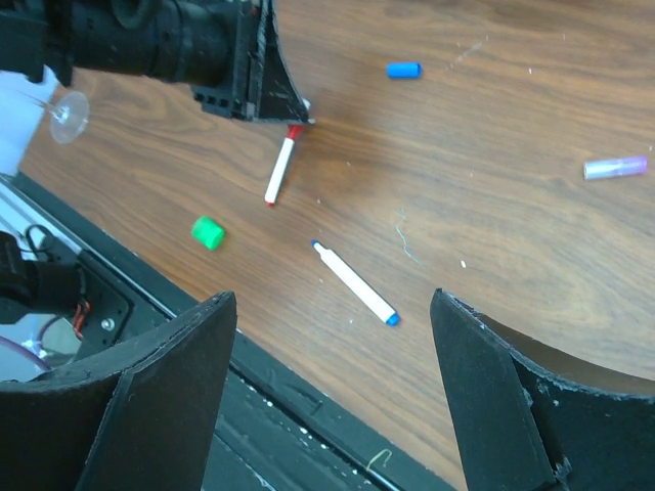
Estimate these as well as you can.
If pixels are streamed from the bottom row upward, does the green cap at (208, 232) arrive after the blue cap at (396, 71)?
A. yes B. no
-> B
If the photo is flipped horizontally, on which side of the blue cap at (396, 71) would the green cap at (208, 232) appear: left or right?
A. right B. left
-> A
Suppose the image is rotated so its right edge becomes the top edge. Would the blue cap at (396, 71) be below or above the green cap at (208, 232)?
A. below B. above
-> B
